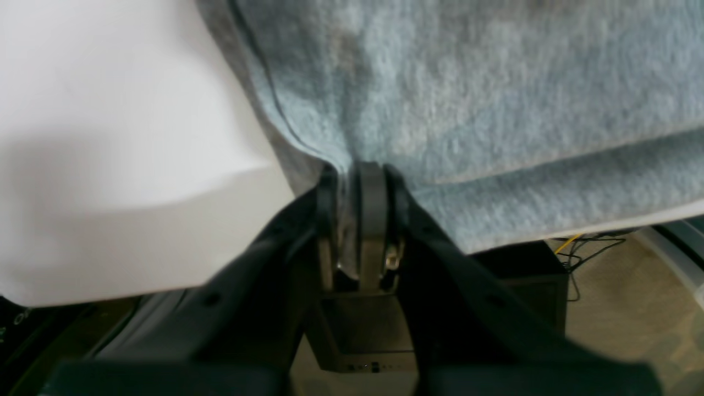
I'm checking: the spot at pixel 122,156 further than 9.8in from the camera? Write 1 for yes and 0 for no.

0

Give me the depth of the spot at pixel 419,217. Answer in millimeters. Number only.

90

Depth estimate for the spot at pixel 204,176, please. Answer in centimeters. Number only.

12.9

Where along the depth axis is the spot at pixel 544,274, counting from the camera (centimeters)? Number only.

44.9

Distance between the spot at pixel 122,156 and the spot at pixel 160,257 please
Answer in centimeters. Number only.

5.7

